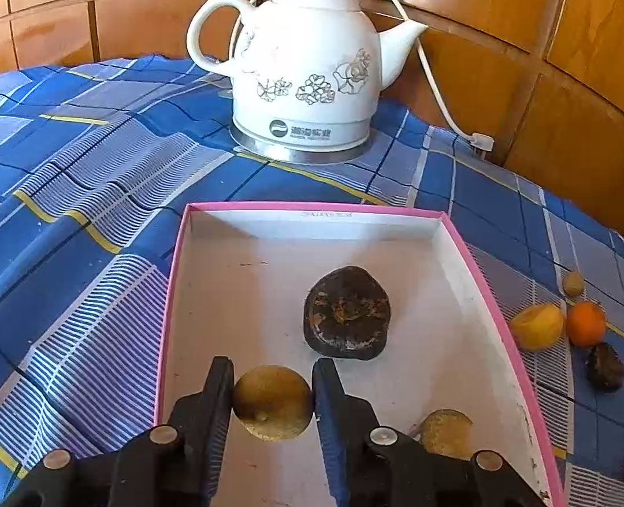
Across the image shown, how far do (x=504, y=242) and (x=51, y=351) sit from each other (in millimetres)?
362

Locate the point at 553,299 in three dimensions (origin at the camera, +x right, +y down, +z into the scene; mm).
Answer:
(220, 37, 265)

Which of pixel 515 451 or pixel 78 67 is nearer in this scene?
pixel 515 451

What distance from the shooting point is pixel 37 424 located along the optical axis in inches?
4.92

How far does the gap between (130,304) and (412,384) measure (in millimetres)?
164

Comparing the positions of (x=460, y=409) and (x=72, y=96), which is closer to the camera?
(x=460, y=409)

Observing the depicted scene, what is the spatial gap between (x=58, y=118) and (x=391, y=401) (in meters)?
0.501

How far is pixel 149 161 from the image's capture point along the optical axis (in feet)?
0.946

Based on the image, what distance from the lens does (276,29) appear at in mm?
263

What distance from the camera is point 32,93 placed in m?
0.427

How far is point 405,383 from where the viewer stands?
0.183 metres

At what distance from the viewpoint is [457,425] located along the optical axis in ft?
0.474

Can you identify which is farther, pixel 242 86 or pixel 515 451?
pixel 242 86

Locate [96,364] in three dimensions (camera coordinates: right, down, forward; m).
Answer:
(-0.107, 0.055, 0.148)

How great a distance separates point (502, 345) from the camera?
183 mm

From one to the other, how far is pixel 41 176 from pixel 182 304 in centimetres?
20.4

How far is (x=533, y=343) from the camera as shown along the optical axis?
209 mm

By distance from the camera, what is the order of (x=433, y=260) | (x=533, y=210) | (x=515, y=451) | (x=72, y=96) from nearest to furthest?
(x=515, y=451), (x=433, y=260), (x=533, y=210), (x=72, y=96)

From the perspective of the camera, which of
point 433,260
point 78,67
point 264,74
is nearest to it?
point 433,260

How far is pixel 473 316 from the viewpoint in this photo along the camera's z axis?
0.214 m

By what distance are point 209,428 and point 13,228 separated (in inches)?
10.22

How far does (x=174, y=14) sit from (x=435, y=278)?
1.865 ft

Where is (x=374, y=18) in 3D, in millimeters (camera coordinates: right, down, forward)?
(91, -311, 391)
